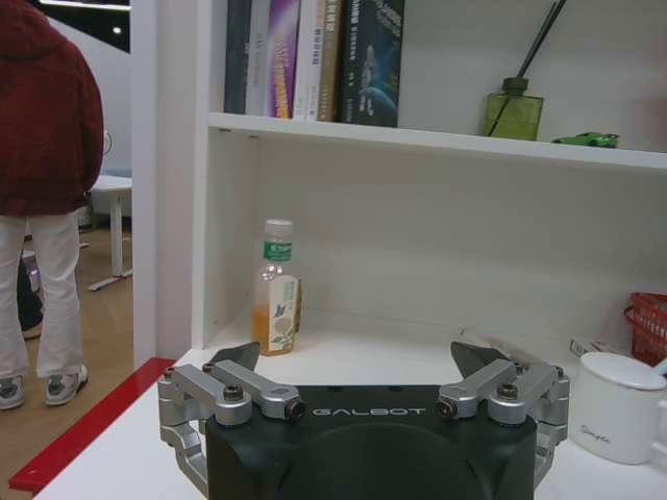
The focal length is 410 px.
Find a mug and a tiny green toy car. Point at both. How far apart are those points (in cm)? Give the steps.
Mug: at (619, 403), depth ≈ 44.4 cm
Tiny green toy car: at (596, 140), depth ≈ 53.9 cm
Offset in the image plane ≈ 31.7 cm
Depth offset = 53.9 − 44.4 = 9.5 cm
Straight-line distance = √(offset in the image plane² + depth offset²) = √(31.7² + 9.5²) = 33.1 cm
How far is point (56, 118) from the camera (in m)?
1.454
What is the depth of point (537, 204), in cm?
75.2
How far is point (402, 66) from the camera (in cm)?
72.6
